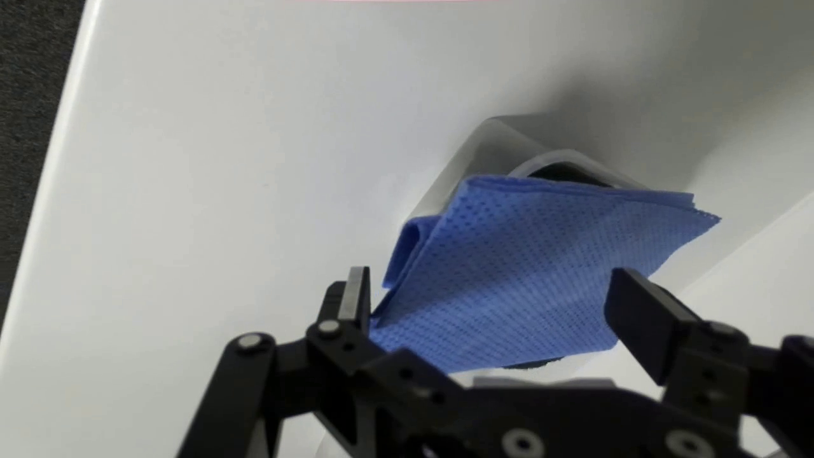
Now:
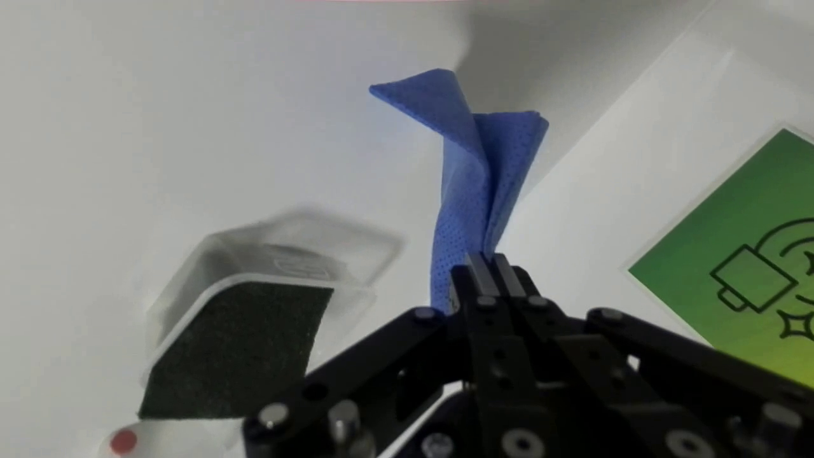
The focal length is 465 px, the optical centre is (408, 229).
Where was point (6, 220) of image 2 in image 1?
[371, 115]
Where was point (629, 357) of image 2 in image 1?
on the gripper
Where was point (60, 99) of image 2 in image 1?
out of view
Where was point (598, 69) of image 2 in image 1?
out of view
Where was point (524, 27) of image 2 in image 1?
out of view
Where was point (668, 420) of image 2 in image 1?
on the gripper
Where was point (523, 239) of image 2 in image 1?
out of view
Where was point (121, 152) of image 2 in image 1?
[493, 37]
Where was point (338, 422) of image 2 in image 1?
on the gripper
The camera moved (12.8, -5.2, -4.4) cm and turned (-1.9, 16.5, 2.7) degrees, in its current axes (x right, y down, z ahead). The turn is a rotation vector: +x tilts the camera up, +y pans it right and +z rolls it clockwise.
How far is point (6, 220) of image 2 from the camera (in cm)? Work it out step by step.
Match in image 1: (371, 115)
Lens distortion: small
With the camera's turn undone = (371, 115) rotated by (1.9, -16.5, -2.7) degrees = (222, 95)
Parallax in x = 222 - 6 = 216 px
Pixels from centre = 222 - 408 = -186 px
Depth = (focal length * move right - pixels from centre * move ahead) / parallax = (465 * 12.8 - (-186) * (-4.4)) / 216 = (5952 - 818.4) / 216 = 5133.6 / 216 = 23.8 cm
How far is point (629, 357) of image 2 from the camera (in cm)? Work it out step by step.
Match in image 1: it moves with the camera, so can't triangulate
Estimated depth ≈ 11.4 cm
